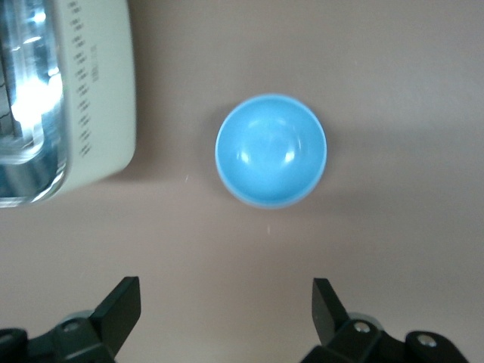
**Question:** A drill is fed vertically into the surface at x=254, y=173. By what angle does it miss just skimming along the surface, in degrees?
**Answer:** ~72 degrees

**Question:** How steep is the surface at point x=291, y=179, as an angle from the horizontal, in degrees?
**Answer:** ~32 degrees

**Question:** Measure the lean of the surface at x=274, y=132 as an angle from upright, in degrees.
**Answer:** ~80 degrees

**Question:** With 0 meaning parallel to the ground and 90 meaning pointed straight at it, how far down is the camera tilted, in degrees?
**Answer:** ~79 degrees

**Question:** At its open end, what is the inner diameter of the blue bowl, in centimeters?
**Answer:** ~13.1 cm

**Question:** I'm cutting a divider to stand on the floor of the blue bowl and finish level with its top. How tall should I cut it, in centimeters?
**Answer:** ~3.1 cm

